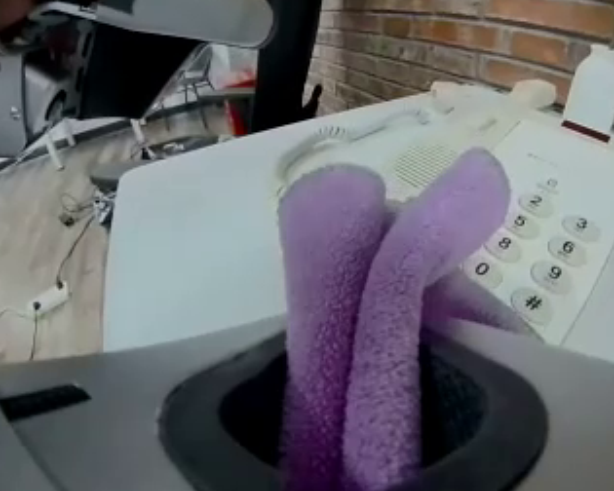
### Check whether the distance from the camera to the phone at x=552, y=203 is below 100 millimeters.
No.

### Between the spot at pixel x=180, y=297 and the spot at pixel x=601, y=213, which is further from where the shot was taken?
The spot at pixel x=180, y=297.

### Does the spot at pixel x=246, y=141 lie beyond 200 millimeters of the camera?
Yes.

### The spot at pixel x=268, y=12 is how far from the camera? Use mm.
108 millimeters.

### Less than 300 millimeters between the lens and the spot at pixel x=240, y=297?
Yes.

